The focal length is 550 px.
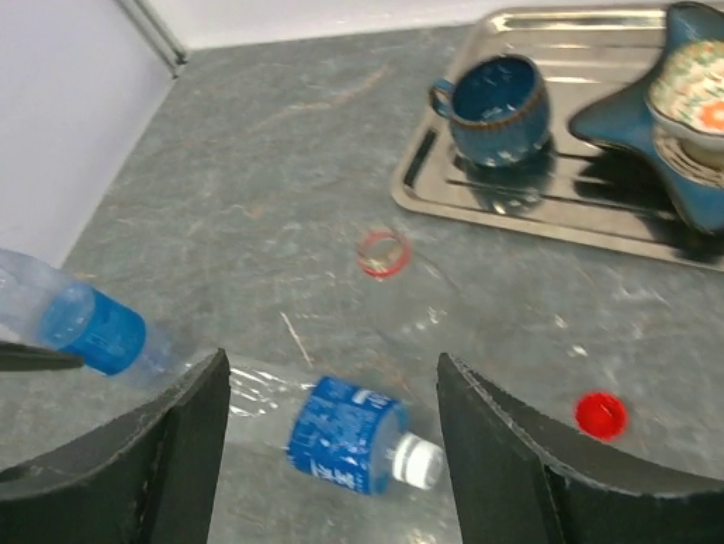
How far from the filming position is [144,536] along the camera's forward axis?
82 millimetres

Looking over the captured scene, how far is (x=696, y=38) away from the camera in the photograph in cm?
43.4

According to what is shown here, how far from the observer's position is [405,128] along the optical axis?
1.848ft

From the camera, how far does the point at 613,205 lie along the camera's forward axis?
43.5cm

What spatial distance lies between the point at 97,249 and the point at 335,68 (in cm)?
36.0

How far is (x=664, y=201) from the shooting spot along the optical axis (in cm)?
42.0

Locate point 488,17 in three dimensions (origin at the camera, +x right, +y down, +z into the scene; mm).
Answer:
(131, -263, 580)

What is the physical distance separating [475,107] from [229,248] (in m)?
0.277

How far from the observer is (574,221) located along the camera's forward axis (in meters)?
0.440

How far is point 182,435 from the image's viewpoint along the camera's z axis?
102 mm

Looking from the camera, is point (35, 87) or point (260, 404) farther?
point (35, 87)

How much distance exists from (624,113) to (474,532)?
0.408 m

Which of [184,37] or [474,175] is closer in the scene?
[474,175]

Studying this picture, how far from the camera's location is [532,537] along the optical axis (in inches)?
3.10

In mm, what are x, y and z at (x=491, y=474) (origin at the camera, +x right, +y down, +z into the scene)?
(23, 37, 99)
